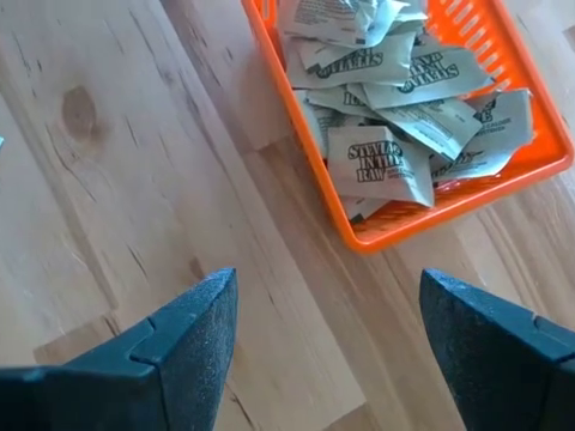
[request] Calculate the distance from pixel (x=483, y=296) to pixel (x=319, y=169).
[A] 4.4 cm
[B] 16.5 cm
[C] 8.6 cm
[D] 31.8 cm
[reply] C
[request] Between pixel (x=483, y=296) and pixel (x=552, y=244), which is at greater depth?
[A] pixel (x=483, y=296)
[B] pixel (x=552, y=244)
[reply] B
[request] I'd like to know how much farther pixel (x=274, y=304) is than pixel (x=319, y=169) from where the camera is.
[A] 1.1 cm
[B] 1.7 cm
[C] 4.6 cm
[D] 2.8 cm
[reply] C
[request] How far is pixel (x=71, y=46) from me, looking through this camera?
[A] 37.3 cm
[B] 21.4 cm
[C] 112.7 cm
[D] 64.8 cm
[reply] B
[request] camera to pixel (x=272, y=314) distance pls
[A] 39.9 cm
[B] 20.1 cm
[reply] B
